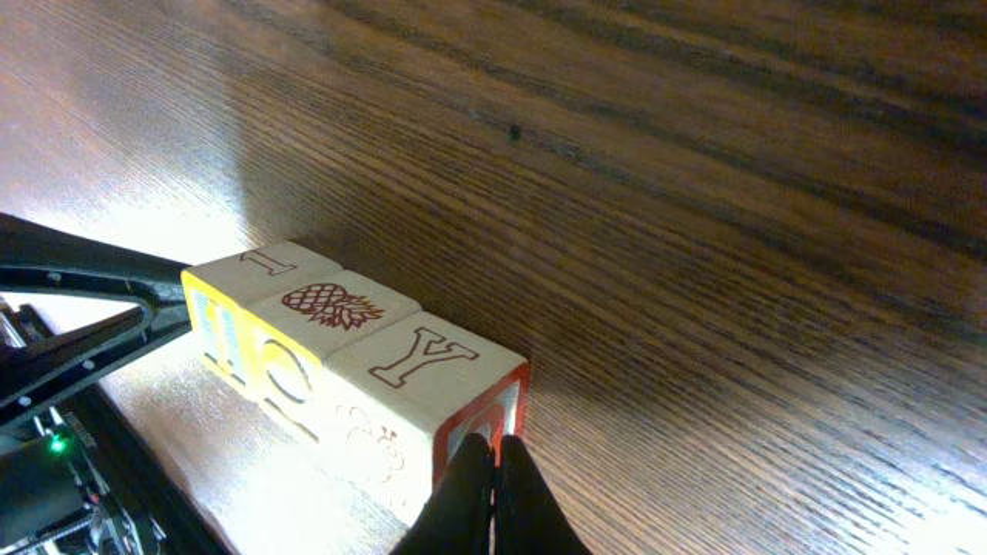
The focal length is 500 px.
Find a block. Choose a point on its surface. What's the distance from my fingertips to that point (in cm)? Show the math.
Where the fingertips would meet: at (487, 459), depth ≈ 9.5 cm
Block: at (249, 276), depth ≈ 12.9 cm
Forward = object depth − fingertip depth = 12.9 − 9.5 = 3.4 cm
Right of the fingertips ≈ -6.2 cm
Down from the fingertips ≈ -3.5 cm
Total distance = √(forward² + right² + down²) = √(3.4² + (-6.2)² + (-3.5)²) = 7.9 cm
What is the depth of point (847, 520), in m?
0.078
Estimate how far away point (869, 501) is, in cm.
7.5
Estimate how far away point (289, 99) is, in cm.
13.3
